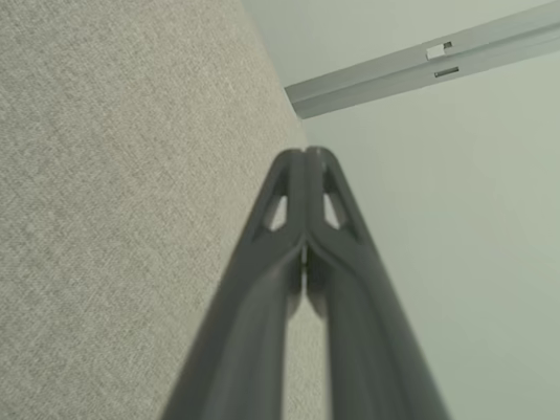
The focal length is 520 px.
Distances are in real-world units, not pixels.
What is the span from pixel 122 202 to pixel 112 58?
69mm

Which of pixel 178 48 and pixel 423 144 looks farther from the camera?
pixel 423 144

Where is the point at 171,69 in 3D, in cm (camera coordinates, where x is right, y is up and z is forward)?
(-6.0, 7.7, 27.5)

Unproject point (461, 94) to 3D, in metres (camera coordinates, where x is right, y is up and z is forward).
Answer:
(0.254, 0.161, 0.697)

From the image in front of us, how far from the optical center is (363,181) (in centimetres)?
84.0

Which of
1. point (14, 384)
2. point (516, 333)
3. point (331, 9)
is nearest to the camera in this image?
point (14, 384)

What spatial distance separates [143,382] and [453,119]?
0.62m

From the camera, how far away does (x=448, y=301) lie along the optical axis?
957 millimetres

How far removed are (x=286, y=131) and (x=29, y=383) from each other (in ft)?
0.91

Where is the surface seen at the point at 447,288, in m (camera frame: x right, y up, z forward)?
(0.301, -0.139, 0.939)

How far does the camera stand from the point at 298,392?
33.6cm

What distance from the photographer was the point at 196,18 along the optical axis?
314mm

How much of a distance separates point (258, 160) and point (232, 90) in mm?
51

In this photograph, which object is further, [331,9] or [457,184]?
[457,184]

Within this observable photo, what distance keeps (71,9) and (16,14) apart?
3.1 centimetres

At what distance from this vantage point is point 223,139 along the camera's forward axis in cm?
31.1

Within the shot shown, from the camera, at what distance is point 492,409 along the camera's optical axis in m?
1.09

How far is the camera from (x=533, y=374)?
1.00m

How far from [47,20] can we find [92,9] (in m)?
0.03

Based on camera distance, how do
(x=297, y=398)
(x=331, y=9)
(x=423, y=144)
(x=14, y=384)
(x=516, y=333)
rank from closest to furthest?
(x=14, y=384) → (x=297, y=398) → (x=331, y=9) → (x=423, y=144) → (x=516, y=333)

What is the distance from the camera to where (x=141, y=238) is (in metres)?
0.23

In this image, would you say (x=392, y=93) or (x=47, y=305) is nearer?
(x=47, y=305)

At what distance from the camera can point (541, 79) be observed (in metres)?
0.65
